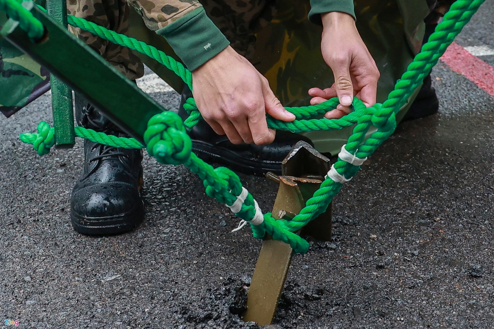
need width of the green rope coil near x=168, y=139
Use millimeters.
I'd say 63 millimeters.
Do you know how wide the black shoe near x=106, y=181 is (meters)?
I'd say 0.114 meters.
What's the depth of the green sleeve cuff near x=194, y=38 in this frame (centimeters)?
Roughly 97.3 centimeters from the viewpoint.
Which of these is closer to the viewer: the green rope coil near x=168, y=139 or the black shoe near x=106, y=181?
That's the green rope coil.
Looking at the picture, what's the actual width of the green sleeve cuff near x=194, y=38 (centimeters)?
Roughly 9.2 centimeters.
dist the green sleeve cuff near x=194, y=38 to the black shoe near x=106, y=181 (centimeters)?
That's roughly 37.1 centimeters.
